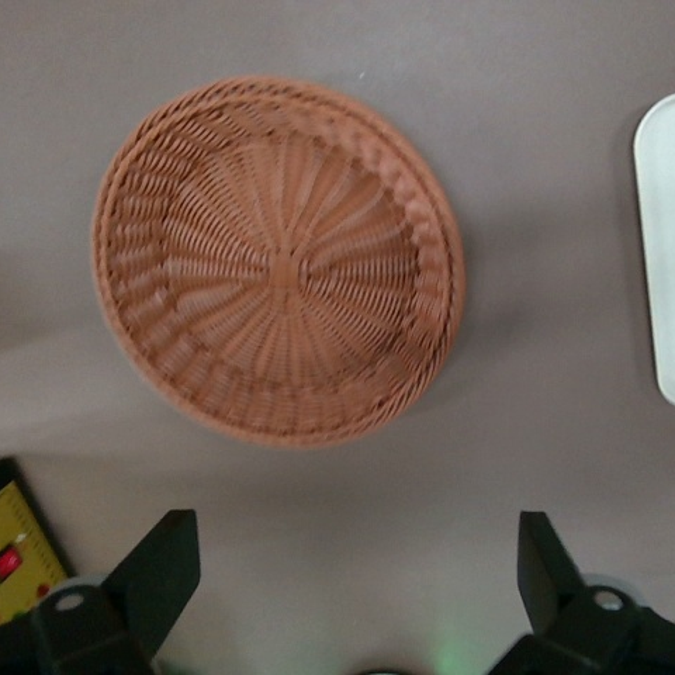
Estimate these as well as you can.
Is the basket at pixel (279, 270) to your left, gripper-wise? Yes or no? Yes.
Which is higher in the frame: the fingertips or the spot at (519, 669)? The fingertips.
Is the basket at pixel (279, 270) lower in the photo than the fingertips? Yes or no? No.
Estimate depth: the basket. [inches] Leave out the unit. 18.2
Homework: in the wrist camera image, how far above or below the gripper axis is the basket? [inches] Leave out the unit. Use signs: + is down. -2.5
